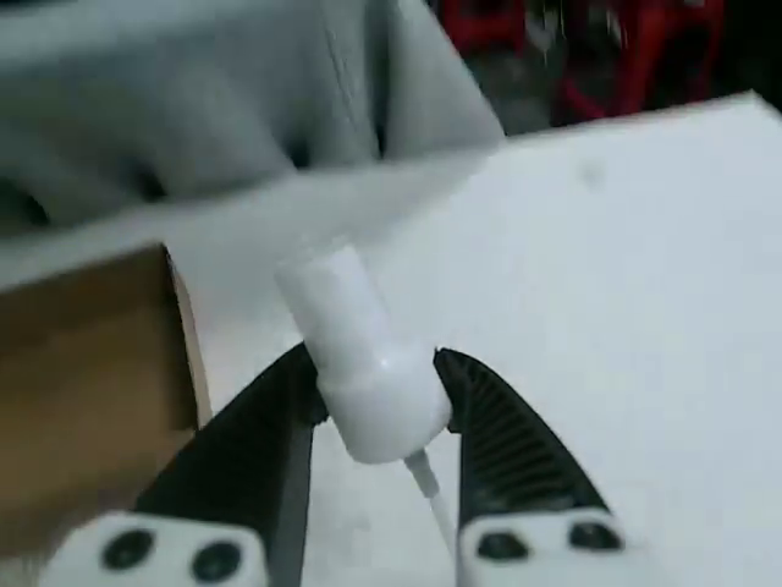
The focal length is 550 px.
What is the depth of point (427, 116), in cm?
48.3
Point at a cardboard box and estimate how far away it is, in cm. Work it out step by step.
Pixel: (104, 396)
Edges: (62, 274), (111, 506)
Apparent size = sqrt((111 - 62)^2 + (506 - 274)^2) = 237 px
Physical size ≈ 14.8 cm
Depth = focal length * physical size / apparent size = 550 * 14.8 / 237 = 34.3 cm
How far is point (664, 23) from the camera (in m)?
1.18
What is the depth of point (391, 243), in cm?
42.3
